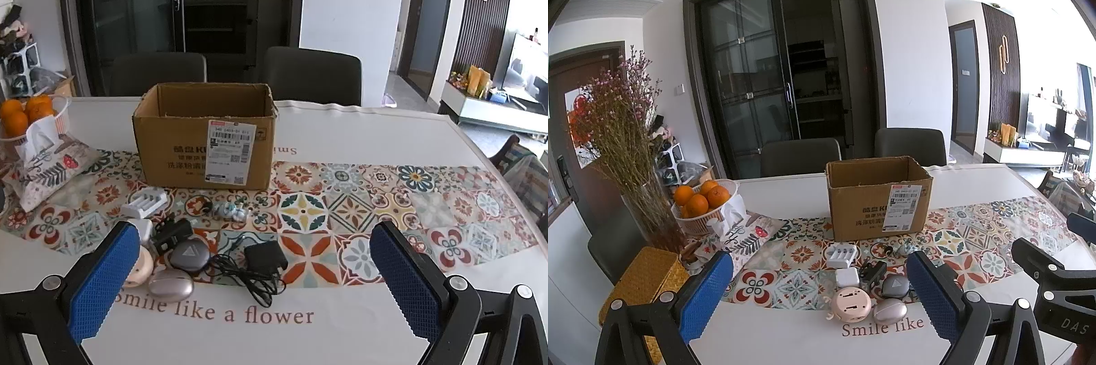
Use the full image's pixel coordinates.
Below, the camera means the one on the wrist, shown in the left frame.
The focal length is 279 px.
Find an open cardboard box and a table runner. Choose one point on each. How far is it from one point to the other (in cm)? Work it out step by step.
Open cardboard box: at (205, 135), depth ≈ 44.1 cm
Table runner: at (363, 198), depth ≈ 50.1 cm
Offset across the image ≈ 31.2 cm
Depth offset = 50.1 - 44.1 = 6.0 cm
Distance = sqrt(offset across the image^2 + depth offset^2) = sqrt(31.2^2 + 6.0^2) = 31.8 cm
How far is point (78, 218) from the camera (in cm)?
42.4
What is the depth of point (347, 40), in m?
1.511
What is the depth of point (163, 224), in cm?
41.0
